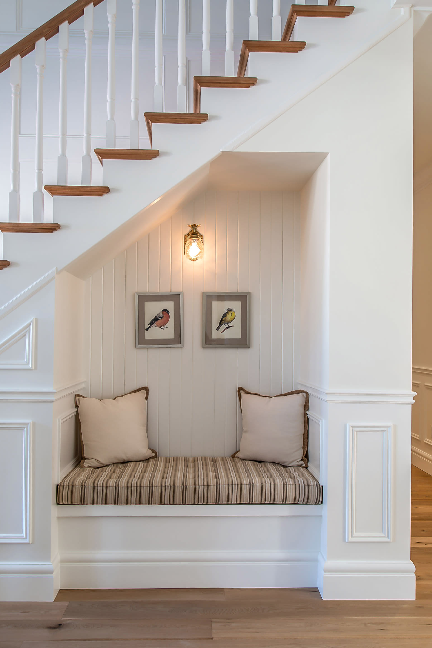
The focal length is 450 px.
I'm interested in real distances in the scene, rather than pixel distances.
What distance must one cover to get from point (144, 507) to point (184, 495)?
8.9 inches

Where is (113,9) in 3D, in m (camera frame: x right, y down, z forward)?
(-0.52, -1.59, 2.26)

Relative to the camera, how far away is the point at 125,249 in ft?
9.81

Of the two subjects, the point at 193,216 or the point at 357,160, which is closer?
the point at 357,160

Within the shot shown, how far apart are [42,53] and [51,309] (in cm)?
130

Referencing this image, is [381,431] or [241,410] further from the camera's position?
[241,410]

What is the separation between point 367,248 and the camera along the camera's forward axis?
2.33 meters

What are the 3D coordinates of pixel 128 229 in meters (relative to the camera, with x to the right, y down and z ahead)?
(-0.49, -0.53, 2.51)

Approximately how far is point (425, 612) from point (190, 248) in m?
2.35

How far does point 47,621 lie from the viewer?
6.76 feet

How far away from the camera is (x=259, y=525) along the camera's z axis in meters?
2.41

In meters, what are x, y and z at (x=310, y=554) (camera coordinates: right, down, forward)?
(0.51, 1.25, 2.41)

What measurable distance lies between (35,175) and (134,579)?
86.4 inches

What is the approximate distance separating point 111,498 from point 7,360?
90cm

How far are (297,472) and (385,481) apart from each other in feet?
1.53

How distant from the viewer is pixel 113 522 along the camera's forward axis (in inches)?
93.9

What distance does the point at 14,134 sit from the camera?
2.27 metres

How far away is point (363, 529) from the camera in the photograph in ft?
7.56

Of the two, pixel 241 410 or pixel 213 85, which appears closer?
pixel 213 85

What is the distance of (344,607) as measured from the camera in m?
2.20

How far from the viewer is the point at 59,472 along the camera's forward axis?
2.40m
